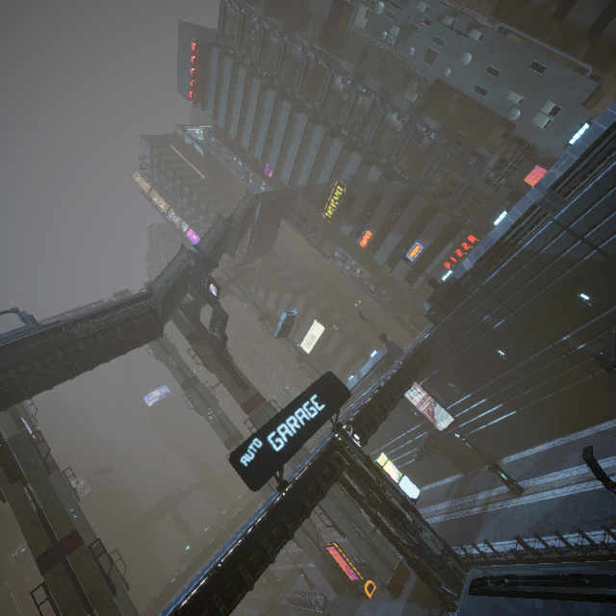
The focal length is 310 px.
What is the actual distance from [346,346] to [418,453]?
24013mm

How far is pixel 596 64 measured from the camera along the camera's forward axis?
24.1 meters

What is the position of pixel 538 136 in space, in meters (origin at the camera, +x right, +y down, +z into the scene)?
(20.04, -14.94, 26.78)

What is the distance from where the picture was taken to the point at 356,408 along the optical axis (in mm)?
20516

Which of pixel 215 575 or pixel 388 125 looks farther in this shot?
pixel 388 125

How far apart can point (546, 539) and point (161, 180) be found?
255 feet

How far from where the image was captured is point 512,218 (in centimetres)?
2039

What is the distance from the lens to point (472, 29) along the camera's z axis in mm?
26938

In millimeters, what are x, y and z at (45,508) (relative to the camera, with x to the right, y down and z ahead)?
(-17098, 13082, 20078)

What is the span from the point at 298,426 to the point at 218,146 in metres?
51.8

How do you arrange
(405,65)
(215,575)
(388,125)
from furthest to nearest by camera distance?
(388,125)
(405,65)
(215,575)

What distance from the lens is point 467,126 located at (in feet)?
110

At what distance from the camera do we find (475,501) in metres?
25.3

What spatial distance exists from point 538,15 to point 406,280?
81.6 feet

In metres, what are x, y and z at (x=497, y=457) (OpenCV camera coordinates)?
(17.01, 13.46, 27.70)

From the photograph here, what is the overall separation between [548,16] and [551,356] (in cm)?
2710

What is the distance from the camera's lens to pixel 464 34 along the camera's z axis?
2467cm

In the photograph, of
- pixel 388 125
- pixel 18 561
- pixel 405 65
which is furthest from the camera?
pixel 18 561

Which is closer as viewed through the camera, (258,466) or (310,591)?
(258,466)

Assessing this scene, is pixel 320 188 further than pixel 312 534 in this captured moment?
Yes

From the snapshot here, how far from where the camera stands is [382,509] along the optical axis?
60.6ft

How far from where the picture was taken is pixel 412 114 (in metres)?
32.5

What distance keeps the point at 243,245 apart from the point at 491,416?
49.8 m
